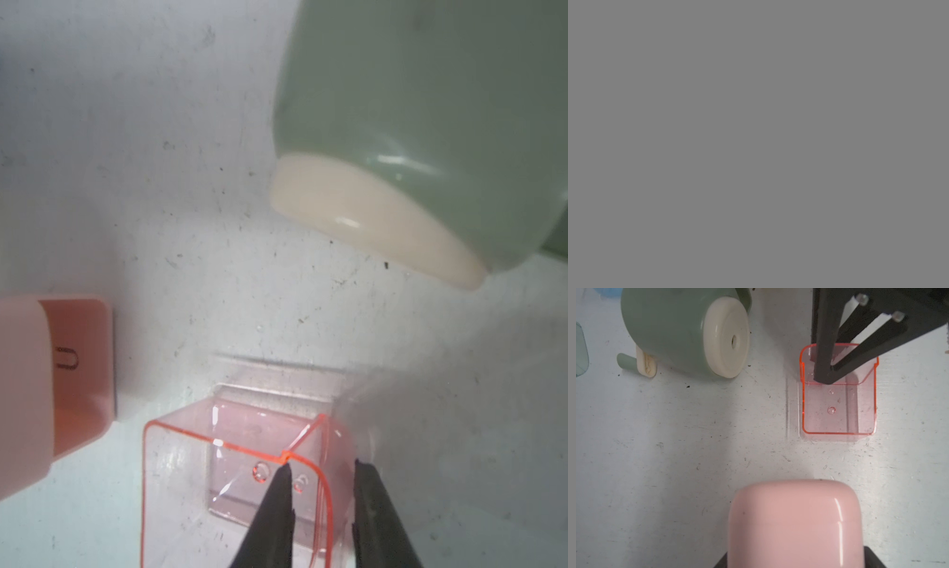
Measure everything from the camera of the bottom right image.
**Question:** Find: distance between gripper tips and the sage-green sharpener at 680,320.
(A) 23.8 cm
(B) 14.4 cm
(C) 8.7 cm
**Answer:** B

